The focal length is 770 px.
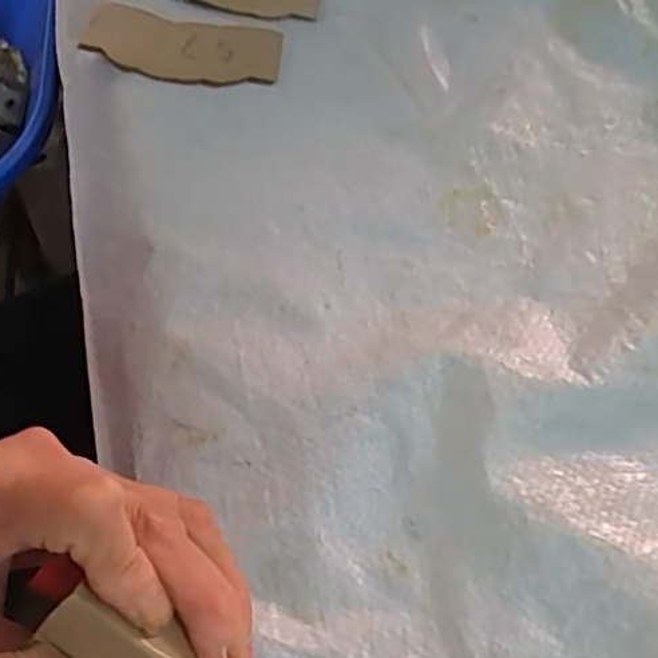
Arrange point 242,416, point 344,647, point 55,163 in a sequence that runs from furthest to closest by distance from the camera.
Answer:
point 55,163 > point 242,416 > point 344,647

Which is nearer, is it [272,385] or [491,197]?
[272,385]

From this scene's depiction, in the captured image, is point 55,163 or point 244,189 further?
point 55,163

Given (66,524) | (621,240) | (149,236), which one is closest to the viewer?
(66,524)

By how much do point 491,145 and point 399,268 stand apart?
9.6cm

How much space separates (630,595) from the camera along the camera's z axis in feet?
0.967

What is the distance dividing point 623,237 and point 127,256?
0.248 m

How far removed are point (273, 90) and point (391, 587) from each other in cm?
26.9

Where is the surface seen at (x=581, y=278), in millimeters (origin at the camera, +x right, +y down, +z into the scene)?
(120, -24, 381)

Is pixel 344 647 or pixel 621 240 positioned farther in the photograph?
pixel 621 240

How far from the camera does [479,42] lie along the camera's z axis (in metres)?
0.460

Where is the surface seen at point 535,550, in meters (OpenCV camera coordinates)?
(0.077, 0.083, 0.300)

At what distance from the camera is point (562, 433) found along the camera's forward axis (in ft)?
1.069

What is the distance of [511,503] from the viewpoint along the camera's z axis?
0.306 meters

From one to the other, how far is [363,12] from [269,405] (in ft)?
0.884

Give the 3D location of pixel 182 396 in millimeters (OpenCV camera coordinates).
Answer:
(-63, 29, 323)

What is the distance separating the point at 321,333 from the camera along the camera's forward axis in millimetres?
345

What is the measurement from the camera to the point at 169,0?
44.3 centimetres

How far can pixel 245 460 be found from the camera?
1.012 feet

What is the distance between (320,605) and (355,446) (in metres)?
0.062

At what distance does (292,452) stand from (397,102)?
221 millimetres

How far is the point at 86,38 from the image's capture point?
1.405ft

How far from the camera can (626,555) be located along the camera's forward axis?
0.302 metres
